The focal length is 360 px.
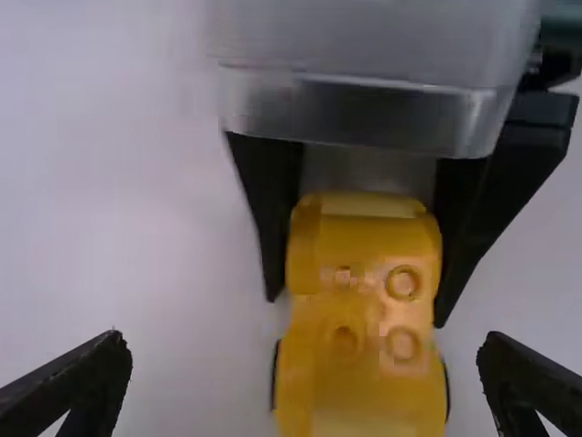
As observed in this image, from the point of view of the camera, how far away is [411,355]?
11.6 centimetres

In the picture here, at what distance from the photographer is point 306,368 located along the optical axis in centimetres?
11.9

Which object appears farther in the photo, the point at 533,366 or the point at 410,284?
the point at 410,284

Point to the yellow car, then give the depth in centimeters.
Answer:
(365,320), 11.9 centimeters

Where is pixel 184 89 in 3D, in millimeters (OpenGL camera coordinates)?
(-59, 72, -200)

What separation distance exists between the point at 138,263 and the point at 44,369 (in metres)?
0.104

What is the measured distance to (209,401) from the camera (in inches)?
5.94

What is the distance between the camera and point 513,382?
7.8 centimetres

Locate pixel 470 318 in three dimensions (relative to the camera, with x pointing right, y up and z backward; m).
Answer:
(0.078, -0.044, -0.153)

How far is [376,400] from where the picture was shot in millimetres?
113

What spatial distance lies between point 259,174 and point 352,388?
0.253ft

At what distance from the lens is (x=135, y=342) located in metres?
0.161

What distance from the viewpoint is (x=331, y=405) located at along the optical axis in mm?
115

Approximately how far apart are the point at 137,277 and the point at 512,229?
0.581 feet

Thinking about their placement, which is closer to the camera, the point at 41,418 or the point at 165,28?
the point at 41,418

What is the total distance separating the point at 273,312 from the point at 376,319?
0.181 ft

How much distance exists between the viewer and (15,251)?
0.179 metres
